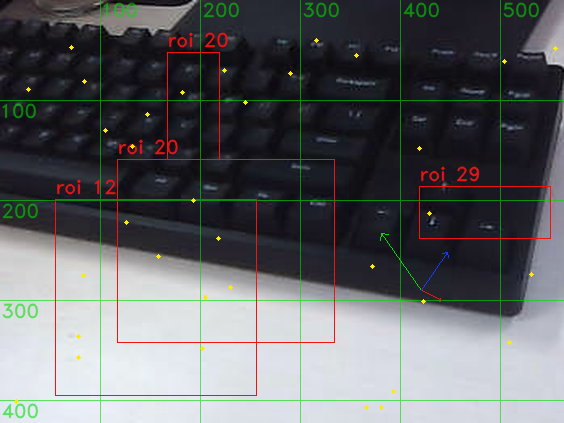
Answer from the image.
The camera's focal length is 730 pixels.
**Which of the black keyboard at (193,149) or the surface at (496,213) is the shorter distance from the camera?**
surface at (496,213)

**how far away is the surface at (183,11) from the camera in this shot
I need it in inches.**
21.3

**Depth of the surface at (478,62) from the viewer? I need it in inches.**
13.2

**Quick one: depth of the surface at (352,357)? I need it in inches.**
10.5

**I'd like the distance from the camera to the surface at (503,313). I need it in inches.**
10.6

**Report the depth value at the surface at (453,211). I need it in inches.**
11.0

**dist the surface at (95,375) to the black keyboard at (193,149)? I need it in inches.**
4.2

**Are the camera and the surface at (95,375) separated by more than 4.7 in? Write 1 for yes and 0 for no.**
1

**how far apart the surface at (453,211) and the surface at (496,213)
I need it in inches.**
0.7

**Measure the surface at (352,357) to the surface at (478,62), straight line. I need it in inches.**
6.0

